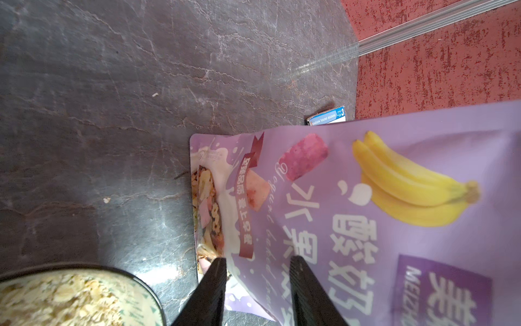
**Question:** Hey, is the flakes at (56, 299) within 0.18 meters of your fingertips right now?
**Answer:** Yes

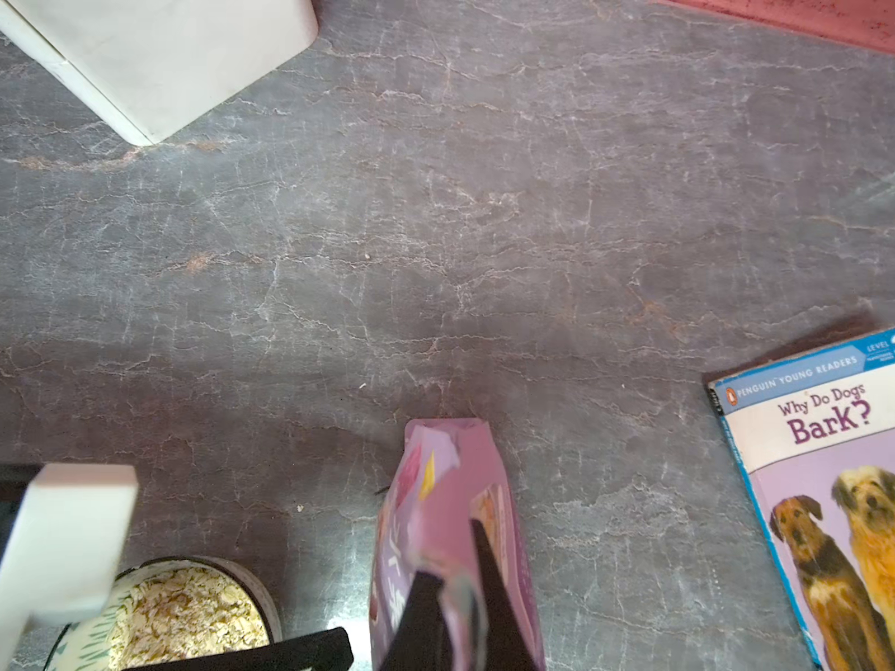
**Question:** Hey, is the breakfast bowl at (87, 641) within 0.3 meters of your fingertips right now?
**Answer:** Yes

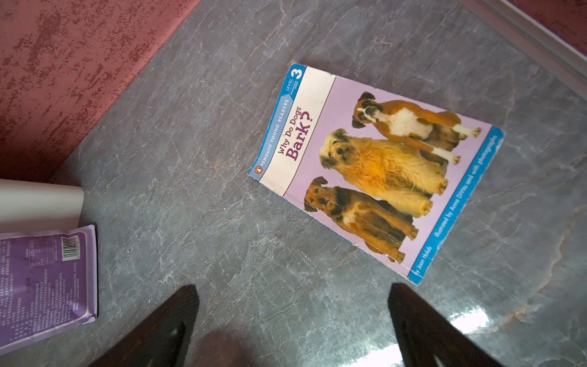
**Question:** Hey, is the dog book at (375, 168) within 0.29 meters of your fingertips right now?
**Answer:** Yes

